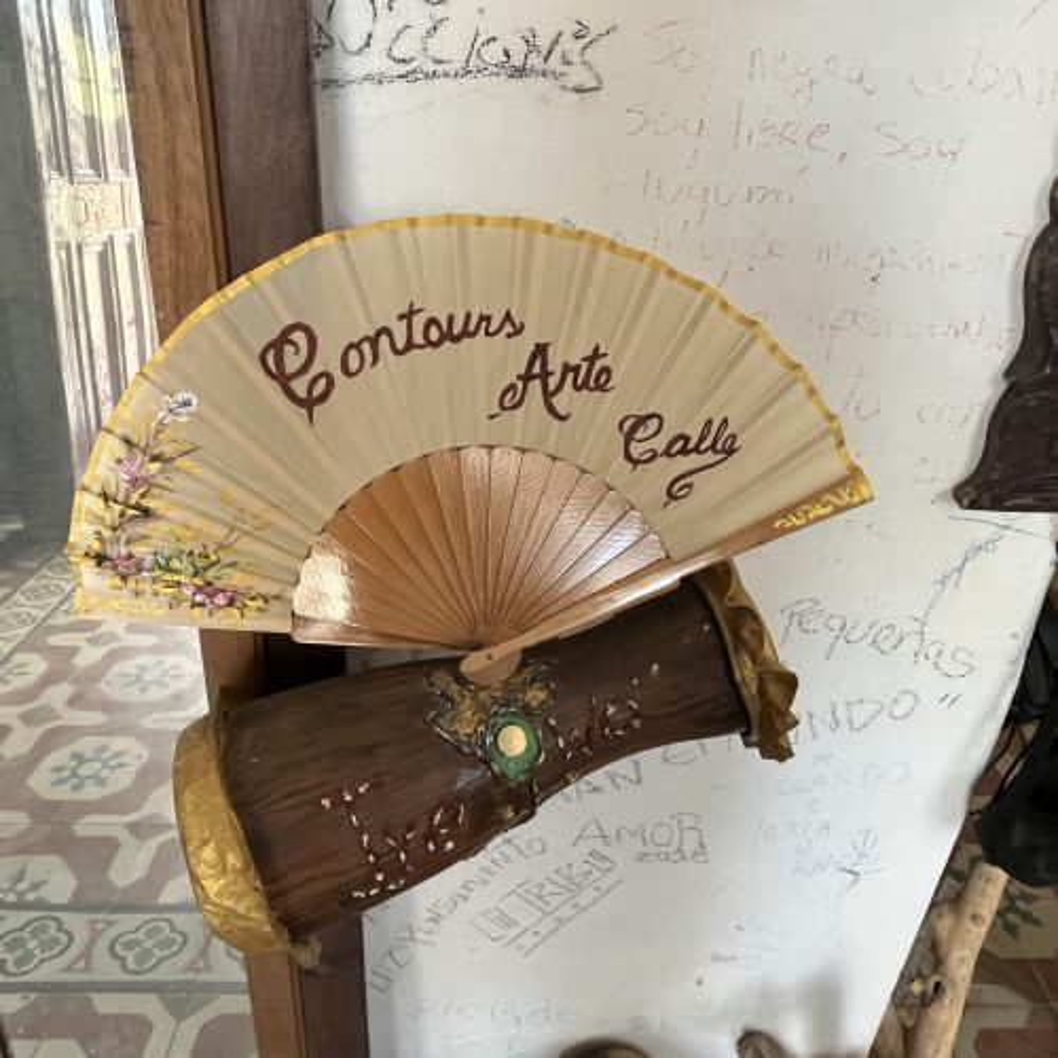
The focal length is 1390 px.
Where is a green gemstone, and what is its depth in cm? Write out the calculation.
Location: (513, 745)
Edges: (506, 712), (519, 781)
Span in pixels = √((519 − 506)² + (781 − 712)²) = 70 px
True span ≈ 3.9 cm
Depth = focal length × true span / span in pixels = 1390 × 3.9 / 70 = 77.4 cm
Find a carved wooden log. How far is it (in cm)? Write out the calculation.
Location: (449, 756)
Edges: (187, 853), (767, 642)
Span in pixels = √((767 − 187)² + (853 − 642)²) = 617 px
True span ≈ 33.7 cm
Depth = focal length × true span / span in pixels = 1390 × 33.7 / 617 = 75.9 cm
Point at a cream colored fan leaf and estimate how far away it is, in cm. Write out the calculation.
Location: (449, 445)
Edges: (81, 483), (824, 407)
Span in pixels = √((824 − 81)² + (483 − 407)²) = 747 px
True span ≈ 38.6 cm
Depth = focal length × true span / span in pixels = 1390 × 38.6 / 747 = 71.8 cm
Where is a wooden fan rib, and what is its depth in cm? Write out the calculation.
Location: (477, 527)
Edges: (475, 447), (483, 642)
Span in pixels = √((483 − 475)² + (642 − 447)²) = 195 px
True span ≈ 10.4 cm
Depth = focal length × true span / span in pixels = 1390 × 10.4 / 195 = 74.1 cm
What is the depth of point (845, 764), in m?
0.99
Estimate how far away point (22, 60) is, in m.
0.82
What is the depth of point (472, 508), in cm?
74.6
